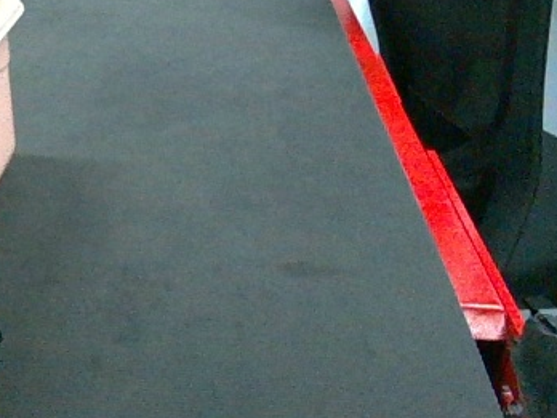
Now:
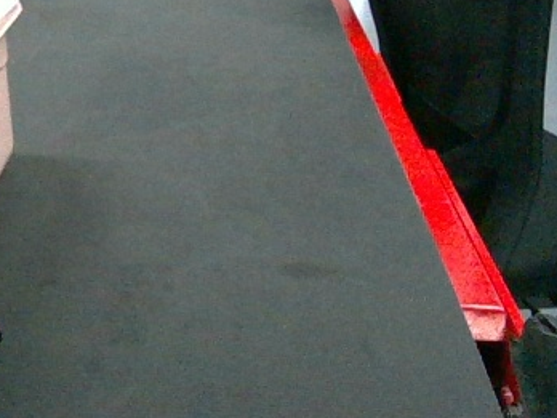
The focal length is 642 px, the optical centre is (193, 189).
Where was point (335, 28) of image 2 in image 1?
[335, 28]
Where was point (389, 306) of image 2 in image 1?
[389, 305]
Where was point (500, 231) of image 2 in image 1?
[499, 231]
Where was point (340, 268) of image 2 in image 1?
[340, 267]
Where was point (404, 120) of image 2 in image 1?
[403, 121]
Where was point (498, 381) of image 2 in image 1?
[498, 380]
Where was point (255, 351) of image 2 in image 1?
[256, 350]
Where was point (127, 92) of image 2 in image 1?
[127, 92]
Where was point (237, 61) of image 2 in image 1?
[237, 62]
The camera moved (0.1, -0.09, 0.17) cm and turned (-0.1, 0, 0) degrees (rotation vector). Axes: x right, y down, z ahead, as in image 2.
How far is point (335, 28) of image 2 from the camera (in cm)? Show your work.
Same point in image 1: (335, 28)
Lens distortion: small
Without the rotation = (335, 28) rotated by (0.1, 0, 0) degrees = (335, 27)
Disparity in y = 27 - 28 = -1 px, too small to triangulate
Estimated depth ≈ 93.1 cm
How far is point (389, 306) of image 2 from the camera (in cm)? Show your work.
Same point in image 1: (389, 305)
Lens distortion: small
Without the rotation = (389, 305) rotated by (0.1, 0, 0) degrees = (389, 304)
Disparity in y = 304 - 306 = -2 px, too small to triangulate
Estimated depth ≈ 41.9 cm
